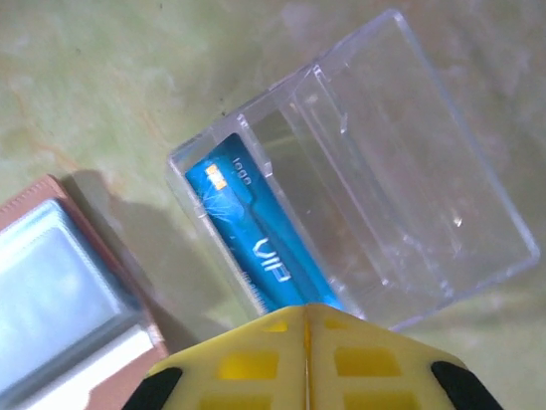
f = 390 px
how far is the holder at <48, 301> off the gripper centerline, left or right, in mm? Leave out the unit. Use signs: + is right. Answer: -121
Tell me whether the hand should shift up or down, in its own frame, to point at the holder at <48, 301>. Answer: down
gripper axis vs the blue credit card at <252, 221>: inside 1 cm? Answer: No.
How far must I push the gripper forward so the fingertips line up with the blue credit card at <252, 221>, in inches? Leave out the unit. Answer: 2.7
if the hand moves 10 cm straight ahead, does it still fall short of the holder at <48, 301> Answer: No.
